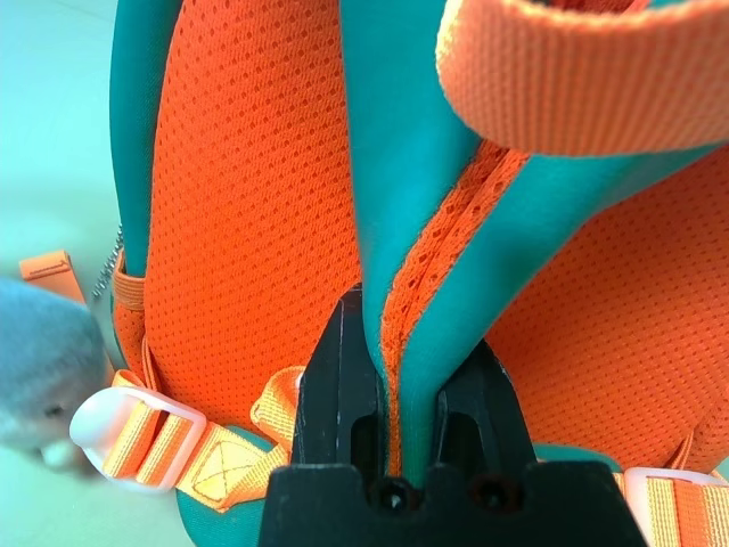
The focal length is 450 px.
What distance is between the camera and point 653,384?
0.388 feet

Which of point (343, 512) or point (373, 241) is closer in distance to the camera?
point (343, 512)

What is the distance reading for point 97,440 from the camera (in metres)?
0.135

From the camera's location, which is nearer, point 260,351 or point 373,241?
point 373,241

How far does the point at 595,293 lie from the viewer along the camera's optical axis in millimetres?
110

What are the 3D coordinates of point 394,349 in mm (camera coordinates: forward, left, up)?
(83, -7, -14)

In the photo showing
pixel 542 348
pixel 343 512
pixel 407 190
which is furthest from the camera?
pixel 542 348

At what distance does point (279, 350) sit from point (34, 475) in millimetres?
154

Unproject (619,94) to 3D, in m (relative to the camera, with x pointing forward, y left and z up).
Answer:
(0.048, -0.028, 0.020)

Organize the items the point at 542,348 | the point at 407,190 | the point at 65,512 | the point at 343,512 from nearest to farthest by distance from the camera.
1. the point at 343,512
2. the point at 407,190
3. the point at 542,348
4. the point at 65,512

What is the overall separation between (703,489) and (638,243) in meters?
0.073

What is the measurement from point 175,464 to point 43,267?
0.209 m

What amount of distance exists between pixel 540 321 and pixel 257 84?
9.2 centimetres

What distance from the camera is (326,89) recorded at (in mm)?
110

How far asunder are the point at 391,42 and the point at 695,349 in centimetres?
10.6

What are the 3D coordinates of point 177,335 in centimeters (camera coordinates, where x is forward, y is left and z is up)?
(14.4, 5.8, -2.0)

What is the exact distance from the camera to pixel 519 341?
0.116 m

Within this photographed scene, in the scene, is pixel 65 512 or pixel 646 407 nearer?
pixel 646 407

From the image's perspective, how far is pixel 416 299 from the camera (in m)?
0.080

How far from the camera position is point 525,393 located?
123mm

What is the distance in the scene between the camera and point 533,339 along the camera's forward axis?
0.115 meters

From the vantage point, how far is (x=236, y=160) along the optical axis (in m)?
0.116
